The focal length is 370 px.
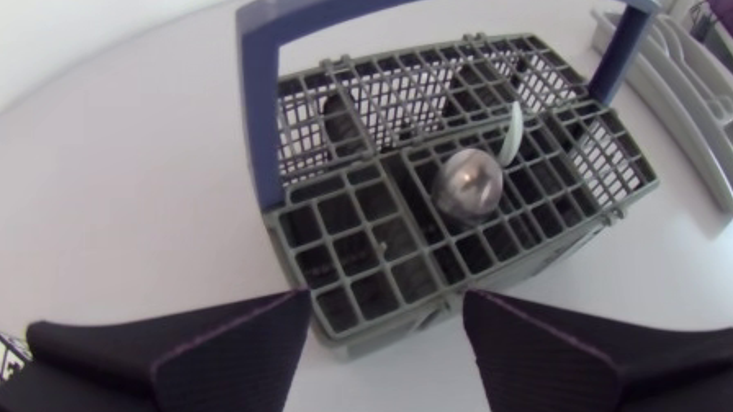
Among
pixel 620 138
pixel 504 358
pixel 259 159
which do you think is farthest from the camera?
pixel 620 138

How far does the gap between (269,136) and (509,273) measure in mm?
112

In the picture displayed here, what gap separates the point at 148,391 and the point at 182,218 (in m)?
0.274

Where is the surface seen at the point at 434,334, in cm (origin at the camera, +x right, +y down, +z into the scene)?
(4.7, 9.1, 24.8)

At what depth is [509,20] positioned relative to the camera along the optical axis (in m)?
0.456

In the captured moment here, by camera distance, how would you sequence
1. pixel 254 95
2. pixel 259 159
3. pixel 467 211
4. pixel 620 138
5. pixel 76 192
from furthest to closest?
pixel 76 192
pixel 620 138
pixel 467 211
pixel 259 159
pixel 254 95

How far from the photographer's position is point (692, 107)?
1.188ft

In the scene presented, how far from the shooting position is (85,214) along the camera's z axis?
279mm

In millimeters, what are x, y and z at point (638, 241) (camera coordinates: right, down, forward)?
(263, 35, 289)

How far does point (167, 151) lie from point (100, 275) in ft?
0.436

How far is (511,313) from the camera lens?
7.5 centimetres

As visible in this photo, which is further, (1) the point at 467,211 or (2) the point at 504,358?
(1) the point at 467,211

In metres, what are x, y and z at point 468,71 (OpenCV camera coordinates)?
(0.063, -0.085, 0.216)

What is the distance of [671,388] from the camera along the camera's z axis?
0.110 ft

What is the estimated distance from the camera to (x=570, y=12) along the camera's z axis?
496mm

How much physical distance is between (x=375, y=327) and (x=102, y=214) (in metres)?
0.290

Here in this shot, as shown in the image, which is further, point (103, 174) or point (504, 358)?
point (103, 174)

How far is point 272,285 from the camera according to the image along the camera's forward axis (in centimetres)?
26.2

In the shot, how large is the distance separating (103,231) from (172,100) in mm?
158

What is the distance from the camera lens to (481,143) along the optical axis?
180mm

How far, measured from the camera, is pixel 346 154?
6.93 inches

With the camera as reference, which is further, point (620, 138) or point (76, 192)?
point (76, 192)

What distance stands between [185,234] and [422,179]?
0.208 metres
